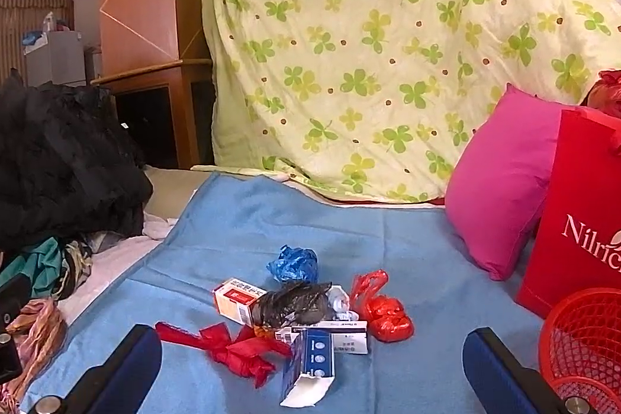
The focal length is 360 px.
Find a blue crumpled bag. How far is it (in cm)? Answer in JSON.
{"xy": [293, 263], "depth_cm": 61.9}
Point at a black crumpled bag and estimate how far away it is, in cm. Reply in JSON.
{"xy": [295, 305], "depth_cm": 47.8}
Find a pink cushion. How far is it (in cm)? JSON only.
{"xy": [499, 197], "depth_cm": 60.8}
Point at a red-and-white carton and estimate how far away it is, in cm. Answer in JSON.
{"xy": [239, 299], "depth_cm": 55.3}
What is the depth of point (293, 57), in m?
1.171
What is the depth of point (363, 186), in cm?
108.7
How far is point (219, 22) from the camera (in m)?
1.145
